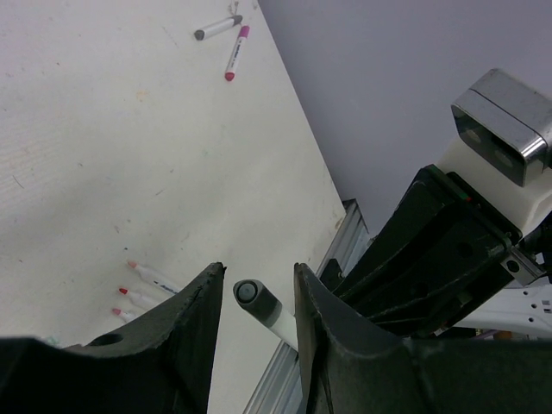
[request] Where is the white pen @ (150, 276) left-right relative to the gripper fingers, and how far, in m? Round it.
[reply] left 0.12 m
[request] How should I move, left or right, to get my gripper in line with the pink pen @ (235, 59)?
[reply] left
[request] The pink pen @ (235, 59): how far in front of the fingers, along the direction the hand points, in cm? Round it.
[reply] about 42 cm
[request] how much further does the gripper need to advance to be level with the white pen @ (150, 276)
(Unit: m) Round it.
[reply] about 0.09 m
